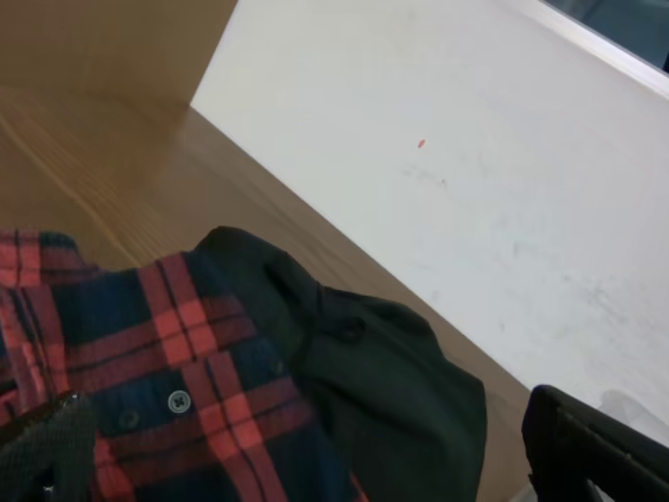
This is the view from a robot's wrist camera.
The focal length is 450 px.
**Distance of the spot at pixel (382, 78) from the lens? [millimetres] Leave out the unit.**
598

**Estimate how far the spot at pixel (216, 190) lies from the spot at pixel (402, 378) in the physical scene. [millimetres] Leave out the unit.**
323

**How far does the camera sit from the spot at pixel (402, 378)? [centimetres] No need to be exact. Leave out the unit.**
34

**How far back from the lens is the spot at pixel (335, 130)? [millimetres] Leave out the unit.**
635

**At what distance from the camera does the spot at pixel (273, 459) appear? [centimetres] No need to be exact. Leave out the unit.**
23

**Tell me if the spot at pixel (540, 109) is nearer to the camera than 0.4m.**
No

